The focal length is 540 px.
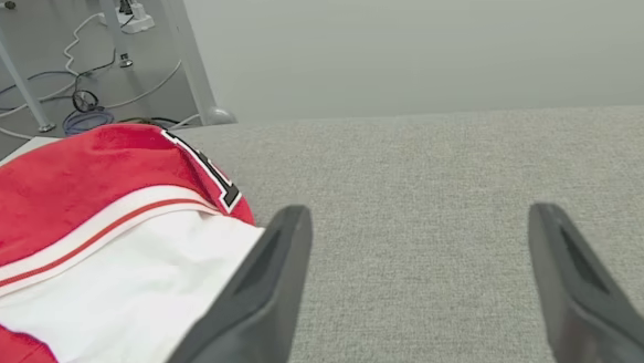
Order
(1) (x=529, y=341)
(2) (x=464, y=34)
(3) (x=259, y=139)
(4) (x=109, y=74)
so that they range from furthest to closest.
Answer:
(4) (x=109, y=74), (2) (x=464, y=34), (3) (x=259, y=139), (1) (x=529, y=341)

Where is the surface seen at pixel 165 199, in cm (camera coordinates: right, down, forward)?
(-8.7, 1.0, 31.6)

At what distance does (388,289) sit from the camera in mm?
294

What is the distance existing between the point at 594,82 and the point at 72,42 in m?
1.777

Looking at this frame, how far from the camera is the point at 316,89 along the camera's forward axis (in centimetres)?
73.9

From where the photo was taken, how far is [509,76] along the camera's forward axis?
670 mm

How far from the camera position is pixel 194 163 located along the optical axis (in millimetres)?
343

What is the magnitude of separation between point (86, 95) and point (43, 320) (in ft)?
4.552

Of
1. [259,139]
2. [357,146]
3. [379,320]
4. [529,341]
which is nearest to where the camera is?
[529,341]

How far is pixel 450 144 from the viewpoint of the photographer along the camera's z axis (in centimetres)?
40.7

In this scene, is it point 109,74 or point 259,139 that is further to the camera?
point 109,74

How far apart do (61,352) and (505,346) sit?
0.209 meters

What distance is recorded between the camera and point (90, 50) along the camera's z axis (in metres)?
1.853

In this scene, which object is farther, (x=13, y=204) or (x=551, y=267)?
(x=13, y=204)

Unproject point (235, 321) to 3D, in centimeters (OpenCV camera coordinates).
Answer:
(-1.2, 2.0, 7.8)

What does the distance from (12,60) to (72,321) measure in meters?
1.242

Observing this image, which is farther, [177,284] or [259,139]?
[259,139]

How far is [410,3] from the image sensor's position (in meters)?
0.641

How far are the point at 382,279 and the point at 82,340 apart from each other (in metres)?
0.152

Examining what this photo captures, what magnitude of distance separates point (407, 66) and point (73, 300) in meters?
0.510

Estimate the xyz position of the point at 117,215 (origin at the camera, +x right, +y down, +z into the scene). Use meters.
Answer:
(-0.111, 0.018, 0.312)

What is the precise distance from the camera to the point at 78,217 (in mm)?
317

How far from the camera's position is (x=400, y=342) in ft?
0.873
